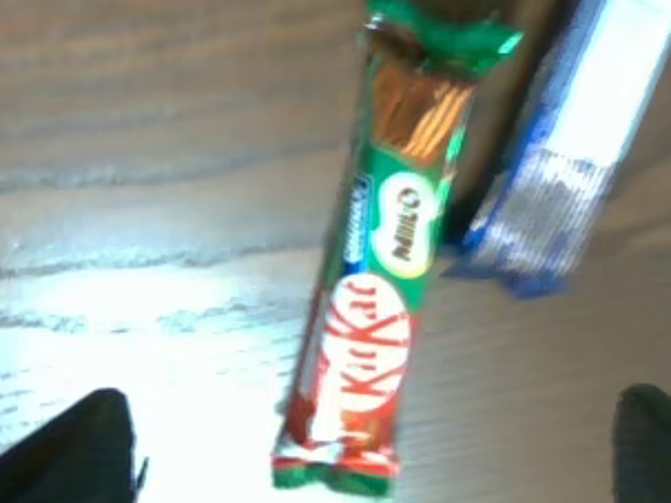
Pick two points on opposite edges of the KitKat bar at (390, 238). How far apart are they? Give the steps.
Physical size ≈ 13.8 cm
Endpoints: (330, 489), (444, 20)
Size in the image = √((444 - 330)² + (489 - 20)²) = 483 px
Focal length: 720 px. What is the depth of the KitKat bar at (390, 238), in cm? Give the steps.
Distance = focal length × physical size / size in the image = 720 × 13.8 / 483 = 20.6 cm
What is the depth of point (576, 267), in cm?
21.5
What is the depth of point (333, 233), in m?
0.205
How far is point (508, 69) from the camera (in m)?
0.196
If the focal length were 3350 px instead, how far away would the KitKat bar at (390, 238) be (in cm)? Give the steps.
Distance = focal length × physical size / size in the image = 3350 × 13.8 / 483 = 95.7 cm
